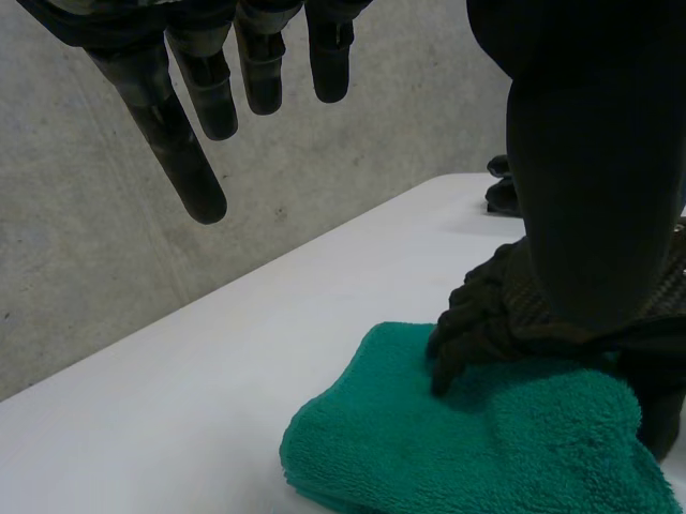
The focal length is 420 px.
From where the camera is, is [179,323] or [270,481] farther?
[179,323]

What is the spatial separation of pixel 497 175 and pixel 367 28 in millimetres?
427

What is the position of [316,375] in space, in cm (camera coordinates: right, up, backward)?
(-2.6, -11.1, -40.6)

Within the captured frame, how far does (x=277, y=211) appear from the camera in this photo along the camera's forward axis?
761mm

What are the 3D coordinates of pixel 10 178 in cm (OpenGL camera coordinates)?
(-41.5, 10.3, -51.9)

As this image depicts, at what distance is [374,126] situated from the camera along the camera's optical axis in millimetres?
875

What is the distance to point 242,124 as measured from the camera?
69.7 cm

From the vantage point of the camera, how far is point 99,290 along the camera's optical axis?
59.8 cm

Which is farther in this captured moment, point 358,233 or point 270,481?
point 358,233

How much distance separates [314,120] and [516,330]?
647 mm

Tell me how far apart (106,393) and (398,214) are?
55.6 centimetres

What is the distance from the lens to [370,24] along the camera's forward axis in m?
0.832

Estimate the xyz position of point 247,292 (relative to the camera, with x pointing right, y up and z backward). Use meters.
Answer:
(-0.150, -0.050, -0.652)

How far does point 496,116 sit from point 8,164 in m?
1.074

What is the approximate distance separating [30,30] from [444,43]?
80.2 cm

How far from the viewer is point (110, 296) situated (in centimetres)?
60.9

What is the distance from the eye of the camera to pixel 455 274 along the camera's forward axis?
0.516 m

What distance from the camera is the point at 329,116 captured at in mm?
802

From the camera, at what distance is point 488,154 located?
1138 millimetres

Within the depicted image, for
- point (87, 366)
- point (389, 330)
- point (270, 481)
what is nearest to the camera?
point (270, 481)

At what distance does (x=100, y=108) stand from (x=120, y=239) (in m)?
0.181

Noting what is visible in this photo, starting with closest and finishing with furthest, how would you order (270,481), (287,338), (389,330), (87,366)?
(270,481) < (389,330) < (287,338) < (87,366)
